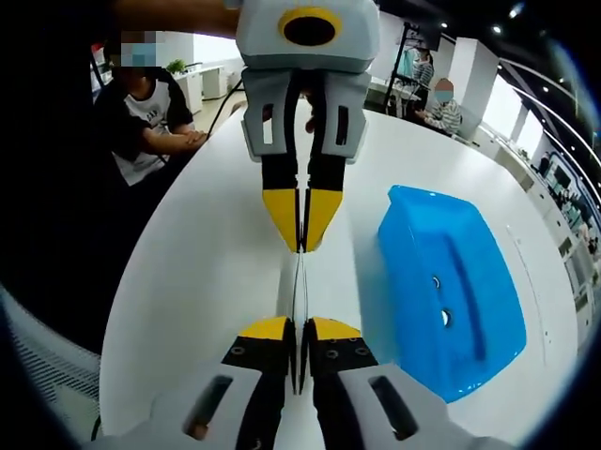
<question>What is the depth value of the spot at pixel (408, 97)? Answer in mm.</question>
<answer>1469 millimeters</answer>
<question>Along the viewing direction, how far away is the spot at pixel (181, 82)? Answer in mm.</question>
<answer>1895 millimeters</answer>
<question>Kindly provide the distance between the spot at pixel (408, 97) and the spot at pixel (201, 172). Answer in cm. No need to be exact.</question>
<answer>216 centimeters</answer>
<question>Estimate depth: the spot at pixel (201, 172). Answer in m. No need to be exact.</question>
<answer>0.23 meters</answer>
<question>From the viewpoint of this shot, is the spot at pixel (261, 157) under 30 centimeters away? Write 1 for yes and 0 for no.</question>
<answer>1</answer>
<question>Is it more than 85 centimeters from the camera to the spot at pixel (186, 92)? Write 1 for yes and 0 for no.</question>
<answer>1</answer>
